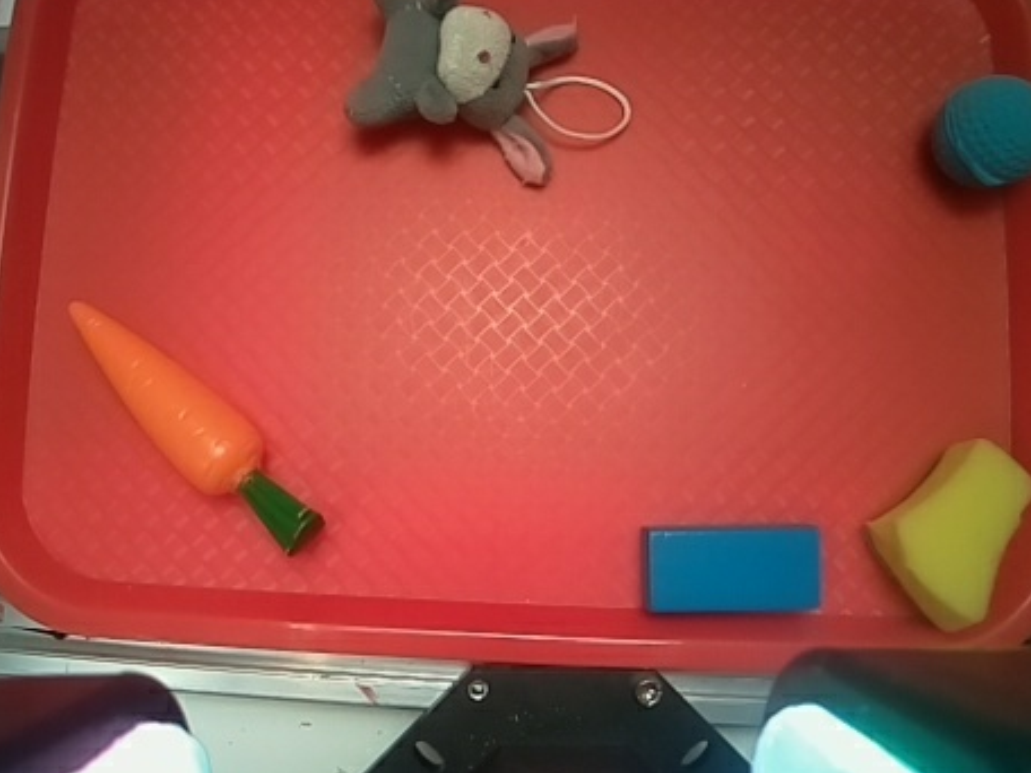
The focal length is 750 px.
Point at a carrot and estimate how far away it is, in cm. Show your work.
Location: (193, 428)
Edges: (161, 449), (215, 395)
Apparent size = √((215 - 161)² + (449 - 395)²) = 76 px
Real size ≈ 2.8 cm
Distance from the camera = focal length × real size / apparent size = 750 × 2.8 / 76 = 27.6 cm
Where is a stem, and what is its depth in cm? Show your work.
Location: (279, 509)
Edges: (248, 479), (308, 540)
Apparent size = √((308 - 248)² + (540 - 479)²) = 86 px
Real size ≈ 3.2 cm
Distance from the camera = focal length × real size / apparent size = 750 × 3.2 / 86 = 27.9 cm
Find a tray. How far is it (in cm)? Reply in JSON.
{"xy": [747, 315], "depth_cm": 28.3}
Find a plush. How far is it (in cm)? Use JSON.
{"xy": [455, 62], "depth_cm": 25.7}
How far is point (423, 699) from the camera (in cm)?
27.4
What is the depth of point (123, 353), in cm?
27.4
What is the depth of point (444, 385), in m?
0.285
